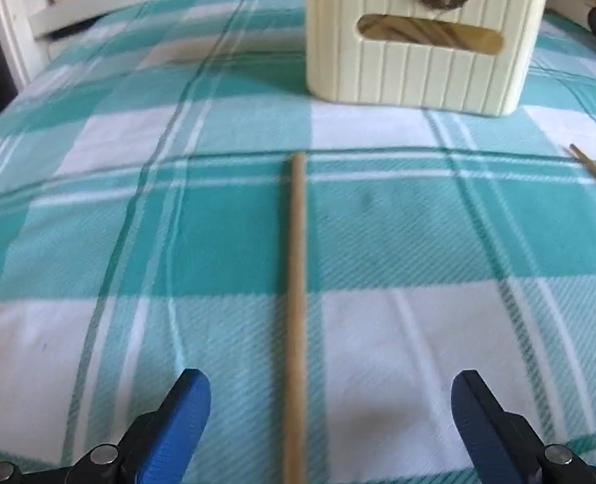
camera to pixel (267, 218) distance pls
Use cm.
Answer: Pixel (267, 218) sits about 18.6 cm away.
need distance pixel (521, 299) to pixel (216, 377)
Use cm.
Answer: Roughly 12.8 cm in a straight line.
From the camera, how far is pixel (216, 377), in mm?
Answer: Pixel (216, 377) sits about 133 mm away.
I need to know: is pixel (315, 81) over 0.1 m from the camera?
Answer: yes
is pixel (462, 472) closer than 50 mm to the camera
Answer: no
